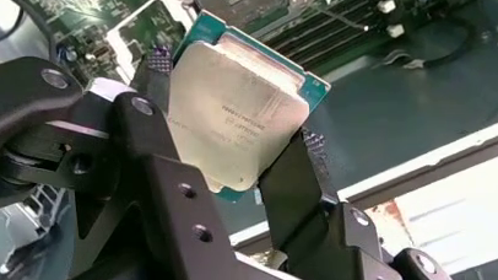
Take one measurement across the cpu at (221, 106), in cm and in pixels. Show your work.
Real span ≈ 4.1 cm
Endpoints: (169, 75), (285, 145)
Span in pixels = √((285 - 169)² + (145 - 75)²) = 135 px
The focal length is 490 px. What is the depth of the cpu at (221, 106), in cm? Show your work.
Distance = focal length · real span / span in pixels = 490 · 4.1 / 135 = 14.9 cm
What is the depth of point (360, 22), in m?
0.36
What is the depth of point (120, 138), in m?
0.10
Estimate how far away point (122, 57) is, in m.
0.33
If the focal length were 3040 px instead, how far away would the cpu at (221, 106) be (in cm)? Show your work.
Distance = focal length · real span / span in pixels = 3040 · 4.1 / 135 = 92.3 cm
